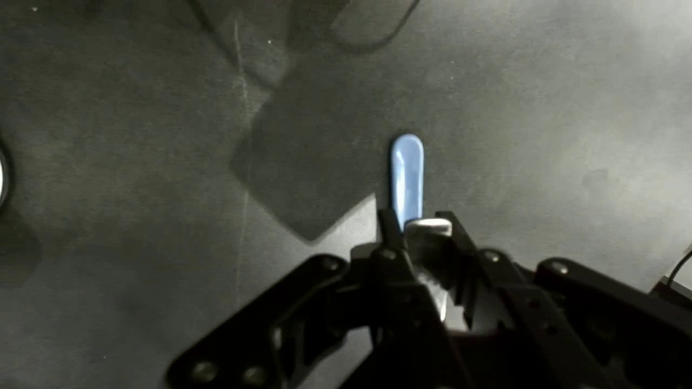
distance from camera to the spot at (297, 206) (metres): 0.236
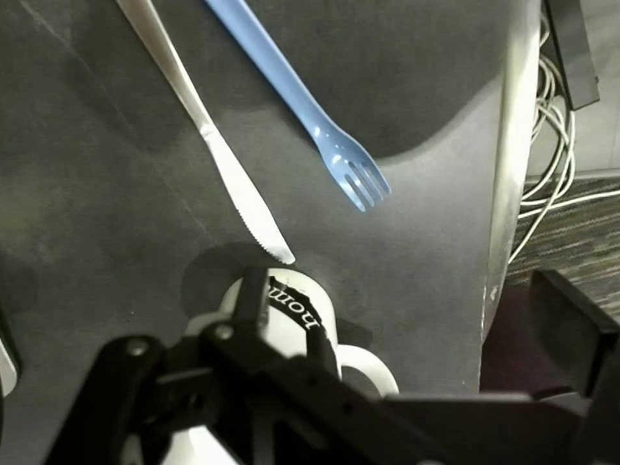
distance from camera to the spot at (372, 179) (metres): 0.309
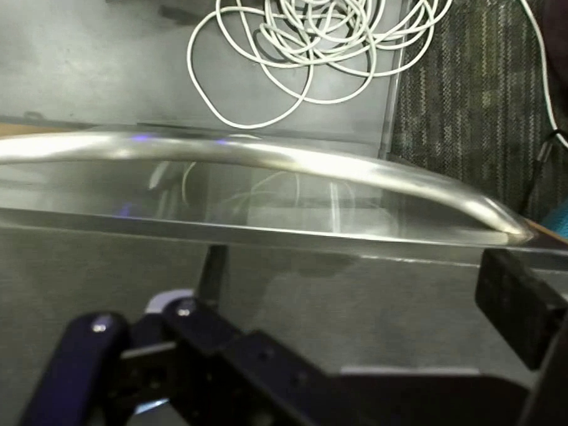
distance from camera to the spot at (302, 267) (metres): 0.311
